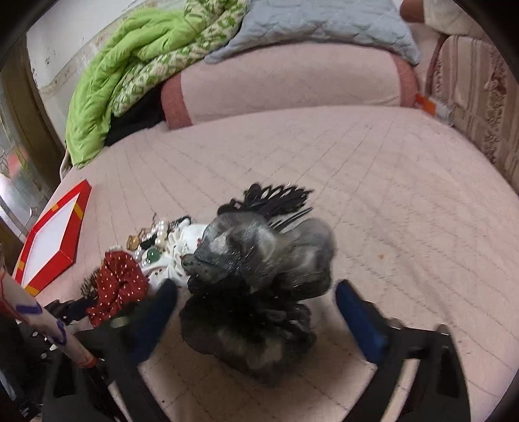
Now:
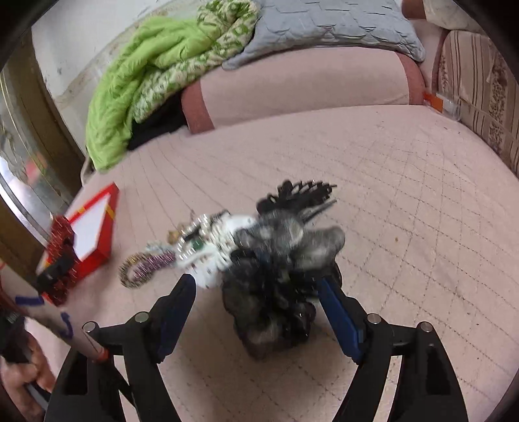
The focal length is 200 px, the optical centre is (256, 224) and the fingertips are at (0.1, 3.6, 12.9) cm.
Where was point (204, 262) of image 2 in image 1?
[158, 275]
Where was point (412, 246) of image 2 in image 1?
[399, 264]
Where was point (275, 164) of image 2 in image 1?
[248, 165]
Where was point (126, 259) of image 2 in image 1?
[88, 264]
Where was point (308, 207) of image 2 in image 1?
[279, 215]
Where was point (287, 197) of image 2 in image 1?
[253, 203]
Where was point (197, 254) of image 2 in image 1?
[151, 266]
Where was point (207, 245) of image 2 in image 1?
[162, 257]
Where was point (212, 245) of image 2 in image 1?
[167, 256]
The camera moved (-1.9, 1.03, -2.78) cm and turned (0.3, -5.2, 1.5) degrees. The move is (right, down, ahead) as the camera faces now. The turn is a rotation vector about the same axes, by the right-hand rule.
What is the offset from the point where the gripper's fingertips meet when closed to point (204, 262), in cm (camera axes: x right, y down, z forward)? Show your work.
Same point in image 1: (158, 275)
Lens distortion: too large to triangulate
Estimated depth ≈ 19.2 cm
Right of the camera ≈ -5.1 cm
Down from the camera ≈ 3.8 cm
From the fingertips = (right, down, depth) - fingertips = (-5.1, 3.8, 19.2) - (0.1, 3.6, 12.9) = (-5.2, 0.2, 6.3) cm
Between the fingers? no
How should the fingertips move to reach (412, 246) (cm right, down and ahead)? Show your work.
Same point in image 1: (399, 264)
Lens distortion: too large to triangulate
Estimated depth ≈ 16.0 cm
Right of the camera ≈ 16.3 cm
Down from the camera ≈ 2.3 cm
From the fingertips = (right, down, depth) - fingertips = (16.3, 2.3, 16.0) - (0.1, 3.6, 12.9) = (16.2, -1.3, 3.1) cm
Between the fingers? no
